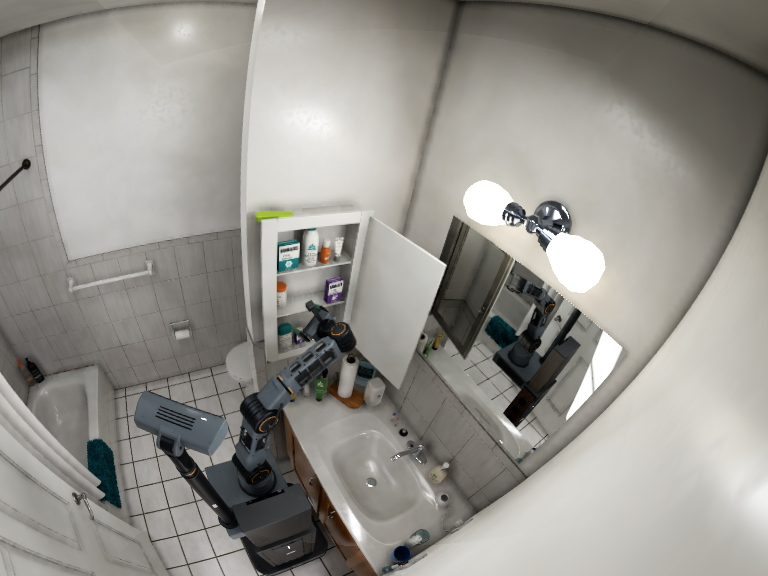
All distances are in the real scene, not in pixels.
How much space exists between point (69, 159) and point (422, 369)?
7.171ft

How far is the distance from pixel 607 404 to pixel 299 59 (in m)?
1.30

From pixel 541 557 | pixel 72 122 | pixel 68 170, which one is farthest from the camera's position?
pixel 68 170

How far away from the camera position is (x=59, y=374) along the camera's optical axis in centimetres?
162.2

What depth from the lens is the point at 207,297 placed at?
2165 mm

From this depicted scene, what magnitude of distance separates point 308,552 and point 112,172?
7.730 ft

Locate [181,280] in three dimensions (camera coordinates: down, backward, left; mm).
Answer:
(-51, -1964, 1387)

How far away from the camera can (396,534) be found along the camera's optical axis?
115.4 centimetres

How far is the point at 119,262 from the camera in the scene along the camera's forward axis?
1.61 meters

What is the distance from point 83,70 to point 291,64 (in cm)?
134.5

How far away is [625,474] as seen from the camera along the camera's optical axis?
0.591ft

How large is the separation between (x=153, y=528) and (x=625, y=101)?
3.01m

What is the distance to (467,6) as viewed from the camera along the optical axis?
2.684 ft

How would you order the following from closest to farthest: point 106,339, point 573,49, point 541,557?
point 541,557
point 573,49
point 106,339

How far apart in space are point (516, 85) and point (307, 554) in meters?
2.31

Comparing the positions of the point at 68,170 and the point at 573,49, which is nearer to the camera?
the point at 573,49

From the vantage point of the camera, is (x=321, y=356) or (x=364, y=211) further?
(x=364, y=211)

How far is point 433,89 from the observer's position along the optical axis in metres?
1.03

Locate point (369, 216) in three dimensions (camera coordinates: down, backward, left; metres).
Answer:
(-0.244, -1.107, 0.050)

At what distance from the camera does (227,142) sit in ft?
5.37

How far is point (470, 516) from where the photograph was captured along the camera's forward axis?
1.26m

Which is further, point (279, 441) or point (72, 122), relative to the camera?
point (279, 441)

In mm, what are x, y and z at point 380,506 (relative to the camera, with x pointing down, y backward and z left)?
(1049, -1342, 17)
